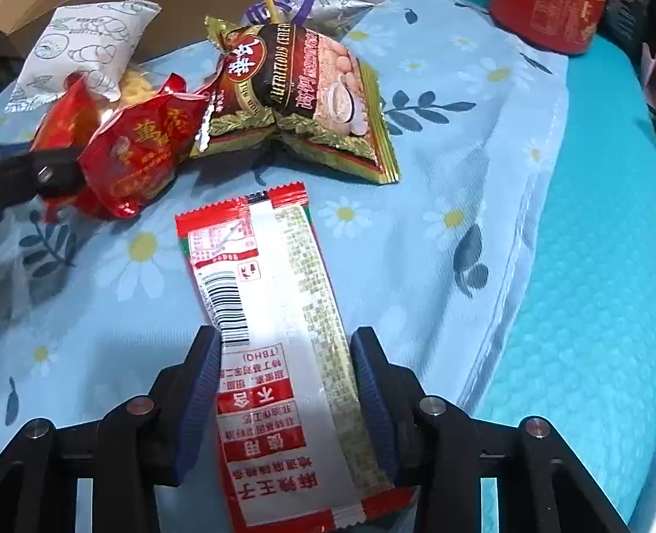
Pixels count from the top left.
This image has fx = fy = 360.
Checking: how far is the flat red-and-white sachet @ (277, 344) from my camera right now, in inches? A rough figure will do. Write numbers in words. five inches
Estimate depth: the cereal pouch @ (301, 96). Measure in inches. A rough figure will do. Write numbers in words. five inches
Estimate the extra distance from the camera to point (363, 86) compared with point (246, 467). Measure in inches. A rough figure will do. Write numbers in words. two inches
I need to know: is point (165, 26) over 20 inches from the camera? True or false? false
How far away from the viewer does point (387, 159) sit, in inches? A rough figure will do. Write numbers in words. six inches
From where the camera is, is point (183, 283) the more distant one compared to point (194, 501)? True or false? true
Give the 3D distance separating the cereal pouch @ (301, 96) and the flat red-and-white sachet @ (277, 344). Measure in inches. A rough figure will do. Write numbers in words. four inches
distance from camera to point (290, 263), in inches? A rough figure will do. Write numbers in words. five inches
